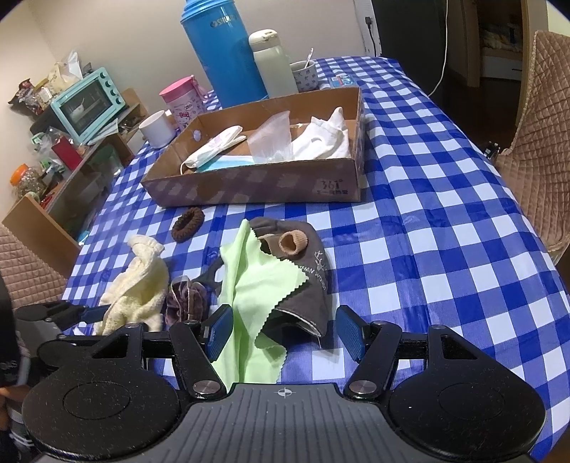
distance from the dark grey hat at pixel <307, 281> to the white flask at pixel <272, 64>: 47.5cm.
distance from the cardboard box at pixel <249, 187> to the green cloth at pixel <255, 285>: 16.1cm.
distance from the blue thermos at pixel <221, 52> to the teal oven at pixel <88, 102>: 103.7cm.
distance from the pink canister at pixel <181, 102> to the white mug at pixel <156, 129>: 10.4cm.
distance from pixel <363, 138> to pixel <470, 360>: 35.6cm.
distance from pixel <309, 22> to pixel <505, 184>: 114.1cm.
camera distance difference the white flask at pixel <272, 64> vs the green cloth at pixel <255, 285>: 23.9cm.
